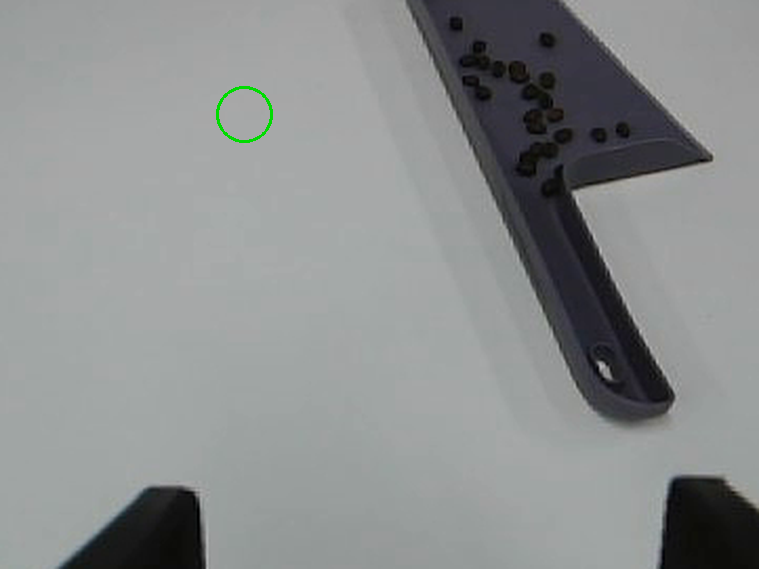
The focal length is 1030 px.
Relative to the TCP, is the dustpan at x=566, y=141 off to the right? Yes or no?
Yes.

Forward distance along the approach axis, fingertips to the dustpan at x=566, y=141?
0.408 meters.

